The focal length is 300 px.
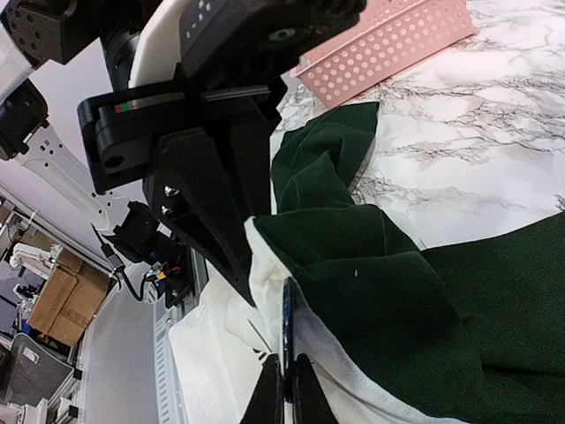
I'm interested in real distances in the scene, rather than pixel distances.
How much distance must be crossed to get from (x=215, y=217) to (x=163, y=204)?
0.033 m

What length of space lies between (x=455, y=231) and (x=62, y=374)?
5.468ft

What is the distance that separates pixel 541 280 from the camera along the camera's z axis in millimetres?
139

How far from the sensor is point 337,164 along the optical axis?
12.68 inches

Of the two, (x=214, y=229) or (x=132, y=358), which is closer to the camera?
(x=214, y=229)

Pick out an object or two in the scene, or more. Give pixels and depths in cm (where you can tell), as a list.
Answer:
- bunched dark green sleeve (380,318)
- brooch (287,322): 8.9 cm

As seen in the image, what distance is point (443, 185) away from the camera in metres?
0.244

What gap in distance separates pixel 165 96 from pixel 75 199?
364 millimetres

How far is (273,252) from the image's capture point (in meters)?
0.105

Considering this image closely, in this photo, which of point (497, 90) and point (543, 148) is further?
point (497, 90)

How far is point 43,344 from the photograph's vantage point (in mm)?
2613

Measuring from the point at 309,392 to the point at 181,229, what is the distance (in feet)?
0.306

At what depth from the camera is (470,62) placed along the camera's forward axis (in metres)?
0.301

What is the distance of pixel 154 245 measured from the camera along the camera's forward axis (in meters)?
0.479

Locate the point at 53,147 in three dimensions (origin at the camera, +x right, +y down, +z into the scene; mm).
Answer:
(-316, -86, 324)

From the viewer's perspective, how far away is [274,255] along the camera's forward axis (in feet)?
0.343

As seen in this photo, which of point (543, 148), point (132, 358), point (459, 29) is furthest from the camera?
point (132, 358)

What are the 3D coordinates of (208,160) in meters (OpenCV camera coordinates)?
(-0.028, -0.019, 0.109)
